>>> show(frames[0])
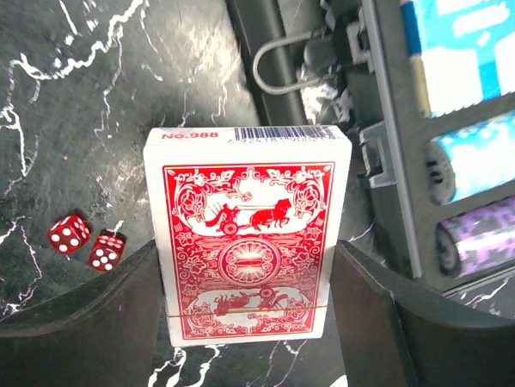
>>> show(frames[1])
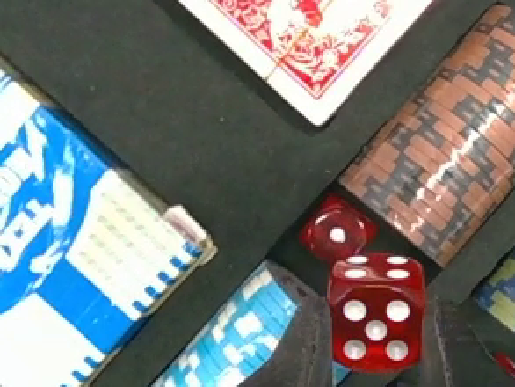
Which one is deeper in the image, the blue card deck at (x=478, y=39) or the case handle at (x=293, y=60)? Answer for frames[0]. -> The case handle is more distant.
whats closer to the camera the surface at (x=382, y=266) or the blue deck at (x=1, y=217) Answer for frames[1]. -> The surface at (x=382, y=266), by the look of it.
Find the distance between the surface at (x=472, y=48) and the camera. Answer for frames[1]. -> The surface at (x=472, y=48) sits about 0.203 m away.
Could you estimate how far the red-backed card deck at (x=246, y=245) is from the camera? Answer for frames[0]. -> The red-backed card deck at (x=246, y=245) sits about 0.128 m away.
